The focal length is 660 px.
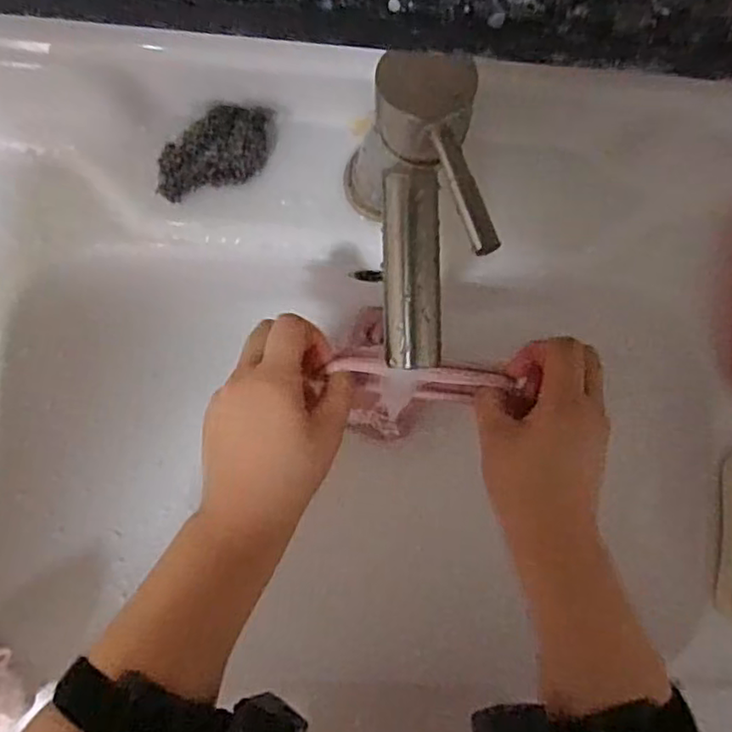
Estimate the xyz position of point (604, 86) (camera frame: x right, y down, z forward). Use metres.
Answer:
(0.162, -0.190, 0.432)

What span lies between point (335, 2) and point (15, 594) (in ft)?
1.52

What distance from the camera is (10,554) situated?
46.3 cm

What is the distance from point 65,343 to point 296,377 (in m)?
0.21

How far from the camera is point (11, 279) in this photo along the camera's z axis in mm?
432

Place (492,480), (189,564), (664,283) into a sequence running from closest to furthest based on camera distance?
(189,564) → (492,480) → (664,283)

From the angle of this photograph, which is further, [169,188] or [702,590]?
[702,590]

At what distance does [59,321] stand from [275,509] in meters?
0.23

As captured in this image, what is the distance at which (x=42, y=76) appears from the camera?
388mm

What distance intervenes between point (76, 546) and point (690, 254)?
1.598ft

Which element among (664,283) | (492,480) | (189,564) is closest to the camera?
(189,564)

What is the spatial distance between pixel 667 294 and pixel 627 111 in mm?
132

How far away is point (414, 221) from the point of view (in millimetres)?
333

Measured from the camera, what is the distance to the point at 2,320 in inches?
17.17

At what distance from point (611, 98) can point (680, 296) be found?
14.8 cm

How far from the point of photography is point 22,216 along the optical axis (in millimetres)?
423

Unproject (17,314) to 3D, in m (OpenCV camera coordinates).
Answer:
(-0.231, -0.035, 0.438)

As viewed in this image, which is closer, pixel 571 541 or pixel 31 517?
pixel 571 541

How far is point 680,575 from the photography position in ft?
1.60

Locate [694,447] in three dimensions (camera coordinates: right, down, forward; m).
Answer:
(0.236, 0.056, 0.484)

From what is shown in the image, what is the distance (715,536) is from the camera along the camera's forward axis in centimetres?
48.2

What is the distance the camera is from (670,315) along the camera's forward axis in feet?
1.56

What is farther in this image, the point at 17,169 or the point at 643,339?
the point at 643,339
